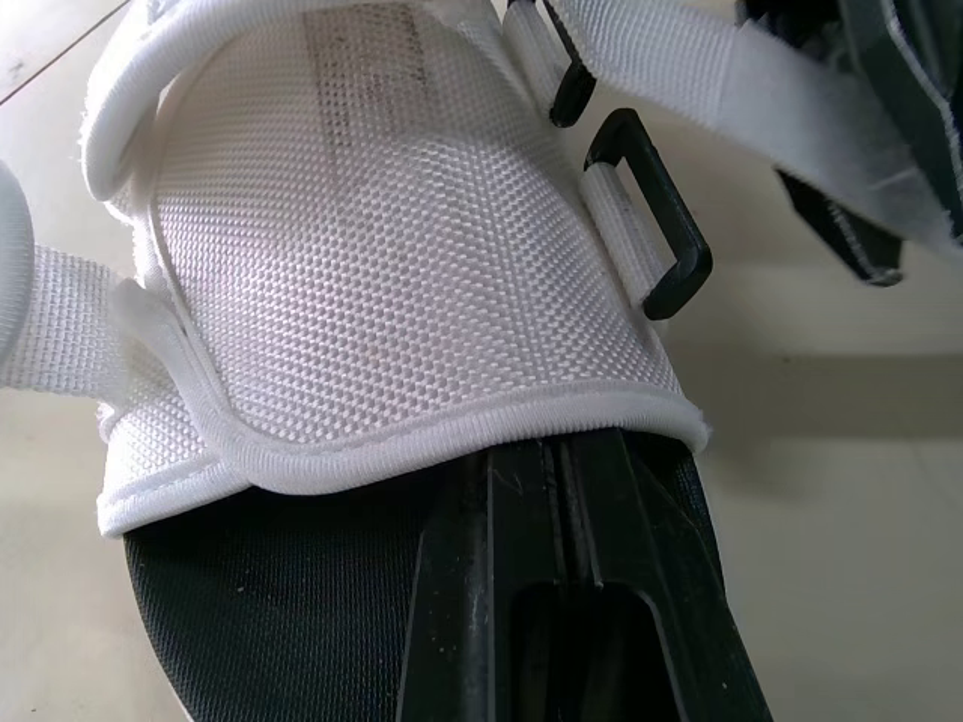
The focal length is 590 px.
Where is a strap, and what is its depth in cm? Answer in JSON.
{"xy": [738, 81], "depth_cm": 8.3}
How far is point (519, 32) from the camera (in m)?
0.100
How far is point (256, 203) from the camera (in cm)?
9.2
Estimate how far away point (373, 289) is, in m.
0.079
